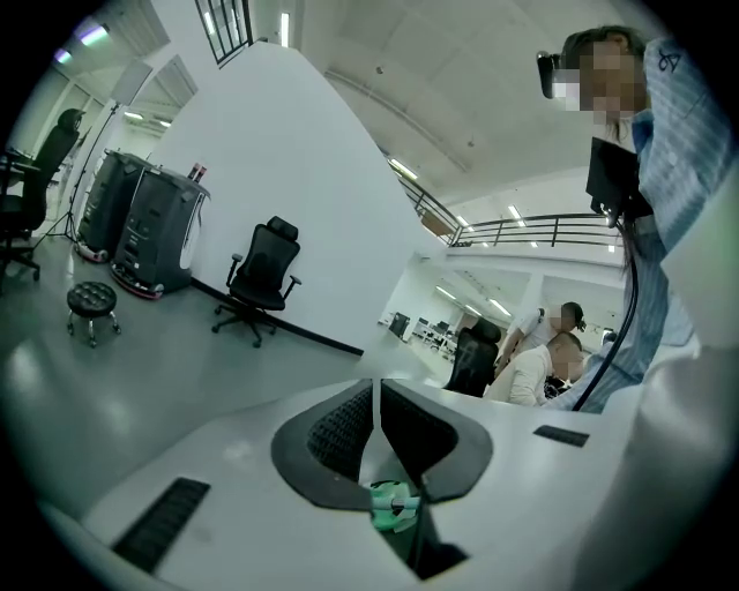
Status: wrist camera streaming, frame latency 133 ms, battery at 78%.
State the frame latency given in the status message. The frame latency is 133 ms.
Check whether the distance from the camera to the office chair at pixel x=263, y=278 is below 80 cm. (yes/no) No
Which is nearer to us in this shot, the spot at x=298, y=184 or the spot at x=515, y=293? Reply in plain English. The spot at x=298, y=184 is closer.
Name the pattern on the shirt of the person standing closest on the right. Light blue and white stripes.
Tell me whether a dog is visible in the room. No, there is no dog in view.
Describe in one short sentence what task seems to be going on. A gripper seems to be holding or picking up a small green object.
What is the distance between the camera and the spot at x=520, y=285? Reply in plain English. Somewhere near 348 cm.
